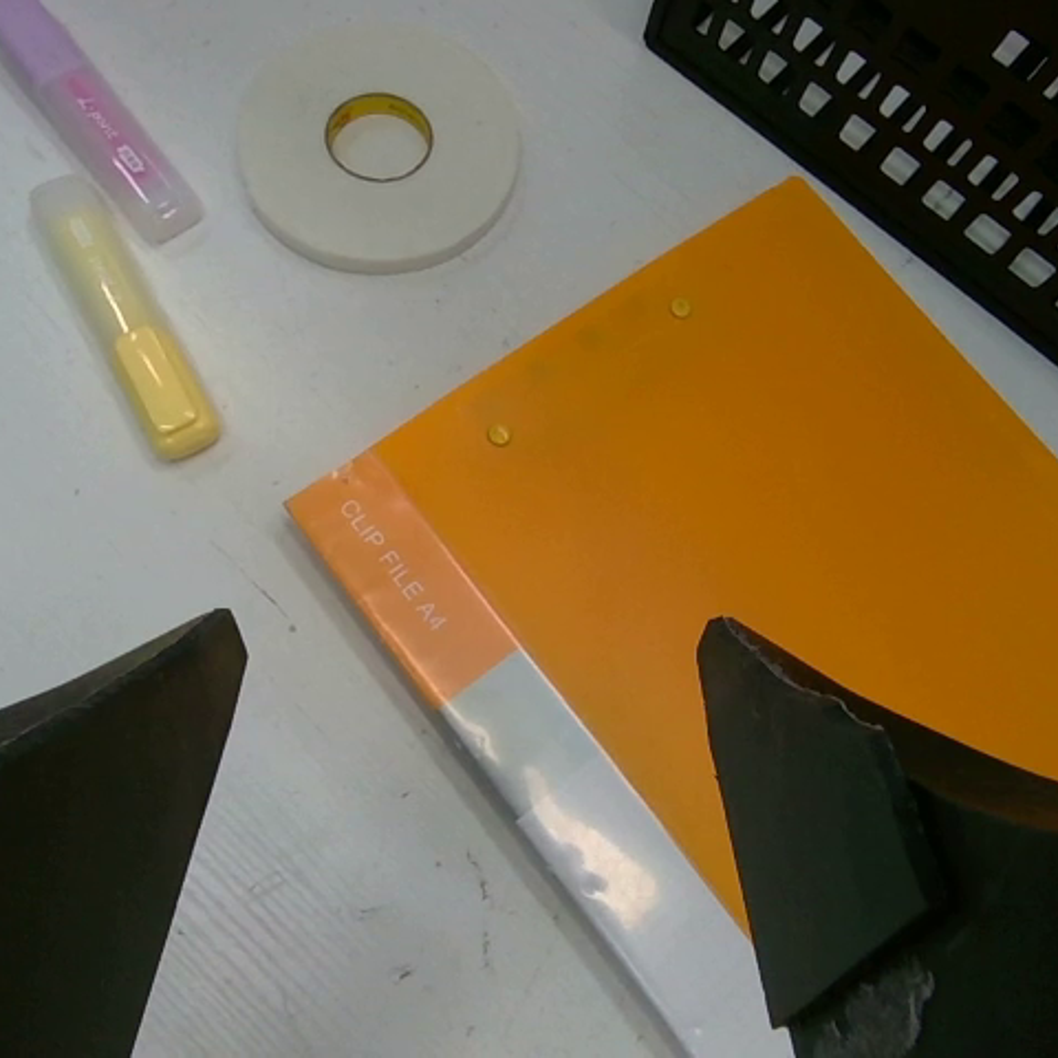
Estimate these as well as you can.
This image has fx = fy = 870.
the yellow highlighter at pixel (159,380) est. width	2.4 cm.
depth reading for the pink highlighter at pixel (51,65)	32.2 cm.
